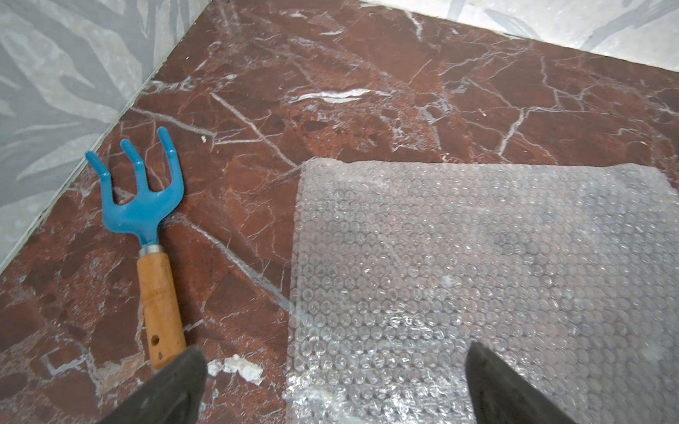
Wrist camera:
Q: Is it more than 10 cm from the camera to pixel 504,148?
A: yes
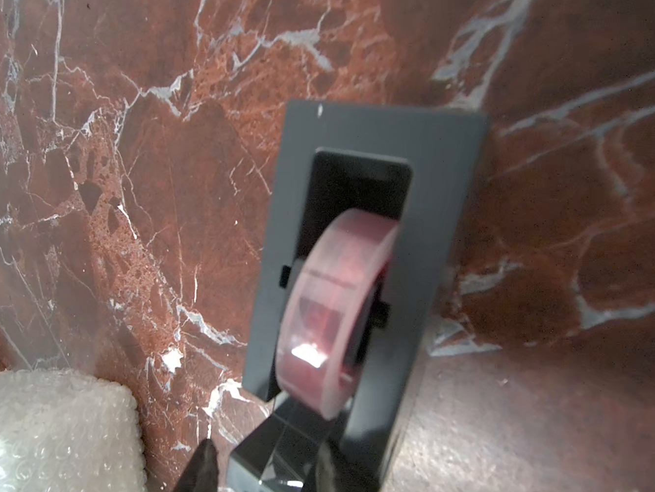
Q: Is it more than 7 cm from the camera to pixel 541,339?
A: yes
